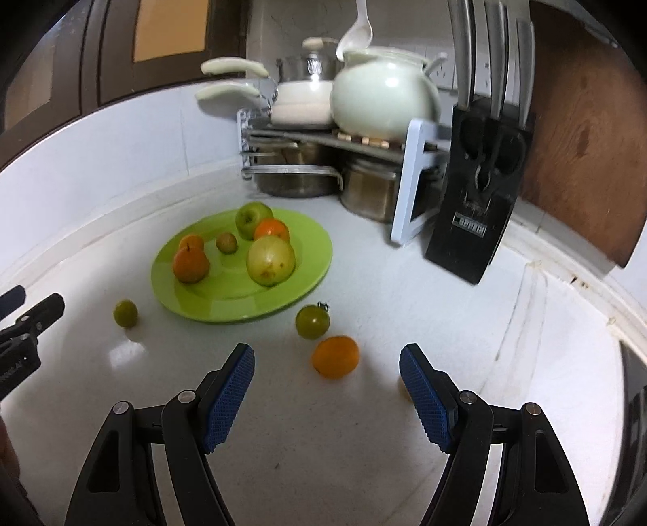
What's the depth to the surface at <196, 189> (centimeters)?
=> 45.2 centimeters
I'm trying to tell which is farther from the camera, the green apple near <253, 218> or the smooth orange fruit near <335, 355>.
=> The green apple
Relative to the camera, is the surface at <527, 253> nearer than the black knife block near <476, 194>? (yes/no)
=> No
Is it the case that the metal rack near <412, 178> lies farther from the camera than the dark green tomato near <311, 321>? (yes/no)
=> Yes
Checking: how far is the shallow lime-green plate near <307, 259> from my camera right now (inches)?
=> 10.7 inches
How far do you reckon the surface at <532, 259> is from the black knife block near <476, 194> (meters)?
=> 0.225 meters
